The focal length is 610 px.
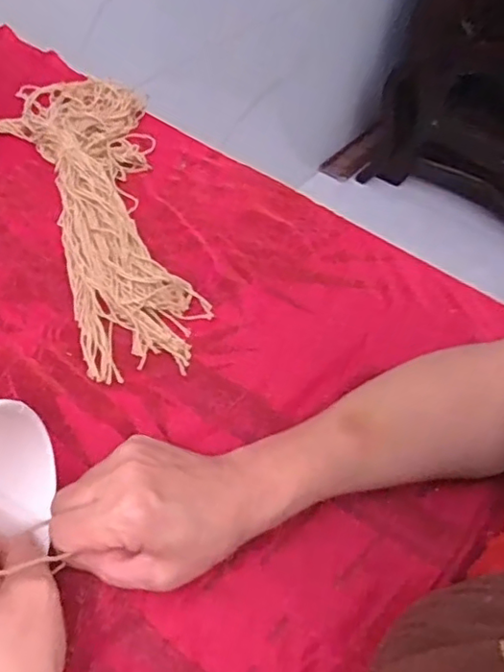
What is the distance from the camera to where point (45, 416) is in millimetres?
409

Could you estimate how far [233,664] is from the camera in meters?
0.334

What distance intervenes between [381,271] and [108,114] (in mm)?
331

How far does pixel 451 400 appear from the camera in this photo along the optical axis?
390 mm

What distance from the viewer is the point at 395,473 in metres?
0.386

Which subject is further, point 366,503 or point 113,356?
point 113,356

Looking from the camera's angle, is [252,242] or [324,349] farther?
[252,242]

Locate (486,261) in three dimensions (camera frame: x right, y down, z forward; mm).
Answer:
(712, -226, 1968)

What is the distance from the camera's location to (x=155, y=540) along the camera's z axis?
315 millimetres

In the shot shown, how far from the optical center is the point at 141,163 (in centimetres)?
60.5

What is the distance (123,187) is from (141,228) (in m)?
0.068

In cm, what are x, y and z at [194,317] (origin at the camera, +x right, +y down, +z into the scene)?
(-4.9, -1.5, 49.3)

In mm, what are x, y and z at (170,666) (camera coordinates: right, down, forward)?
(-46, 184, 328)

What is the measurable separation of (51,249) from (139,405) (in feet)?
0.595

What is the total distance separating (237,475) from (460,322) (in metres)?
0.262

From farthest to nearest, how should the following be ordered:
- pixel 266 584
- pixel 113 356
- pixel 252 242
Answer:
1. pixel 252 242
2. pixel 113 356
3. pixel 266 584

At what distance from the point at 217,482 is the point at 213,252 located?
25.6 centimetres

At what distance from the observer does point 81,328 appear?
466 millimetres

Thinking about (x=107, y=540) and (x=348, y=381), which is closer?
(x=107, y=540)

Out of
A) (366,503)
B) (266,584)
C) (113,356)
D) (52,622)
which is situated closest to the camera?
(52,622)

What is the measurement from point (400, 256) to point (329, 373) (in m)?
0.158

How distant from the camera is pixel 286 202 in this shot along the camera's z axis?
603 millimetres

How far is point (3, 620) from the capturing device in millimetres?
257
